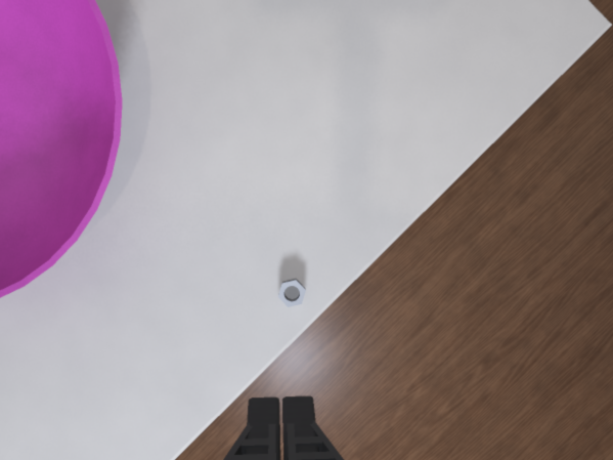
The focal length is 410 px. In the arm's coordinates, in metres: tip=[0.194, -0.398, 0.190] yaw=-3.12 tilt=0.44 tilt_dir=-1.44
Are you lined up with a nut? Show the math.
Nut: pixel (288, 300)
Spot straight below the gripper: (288, 326)
Error right in the picture ≈ 0.000 m
Error up in the picture ≈ 0.015 m
Picture right, in the arm's axes = (cos(yaw), sin(yaw)) = (cos(-3.12), sin(-3.12)) = (-1.000, -0.022)
Picture up, in the arm's axes = (-sin(yaw), cos(yaw)) = (0.022, -1.000)
Move = error right × picture right + error up × picture up = 0.000 × (-1.000, -0.022) + 0.015 × (0.022, -1.000) = (0.000, -0.015) m
Target = tip + move = (0.194, -0.398) + (0.000, -0.015) = (0.194, -0.413) m
Distance to move = √(0.000² + (-0.015)²) = 0.015 m
Lined up (within 0.02 m)? 0.015 < 0.02, so yes
